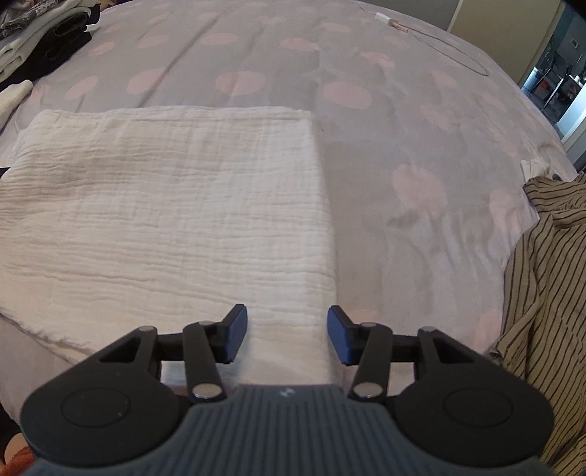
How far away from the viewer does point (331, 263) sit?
0.629 feet

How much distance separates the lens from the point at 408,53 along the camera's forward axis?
1.532ft

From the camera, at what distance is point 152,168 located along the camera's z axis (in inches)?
8.85

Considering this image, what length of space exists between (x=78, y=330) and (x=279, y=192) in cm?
19.5

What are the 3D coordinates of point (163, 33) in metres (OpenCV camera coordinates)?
(-0.270, -0.461, 0.414)

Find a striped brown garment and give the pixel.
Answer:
(546,293)

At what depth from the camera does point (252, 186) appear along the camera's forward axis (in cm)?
22.3

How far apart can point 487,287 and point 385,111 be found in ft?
0.863

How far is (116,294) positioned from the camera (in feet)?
0.567

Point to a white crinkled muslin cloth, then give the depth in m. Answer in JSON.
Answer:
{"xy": [165, 205], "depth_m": 0.212}

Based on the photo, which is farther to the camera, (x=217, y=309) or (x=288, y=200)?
(x=288, y=200)

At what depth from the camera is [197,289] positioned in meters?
0.183

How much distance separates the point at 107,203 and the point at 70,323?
11.0 cm

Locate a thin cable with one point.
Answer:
[440,40]

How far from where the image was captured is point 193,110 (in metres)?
0.250

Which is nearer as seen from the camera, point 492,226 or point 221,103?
point 492,226

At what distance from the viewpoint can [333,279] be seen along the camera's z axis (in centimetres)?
18.6

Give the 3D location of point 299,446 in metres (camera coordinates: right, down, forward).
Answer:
(0.002, 0.037, 0.041)

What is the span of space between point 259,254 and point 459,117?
0.422 meters

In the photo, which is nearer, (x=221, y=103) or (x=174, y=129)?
(x=174, y=129)
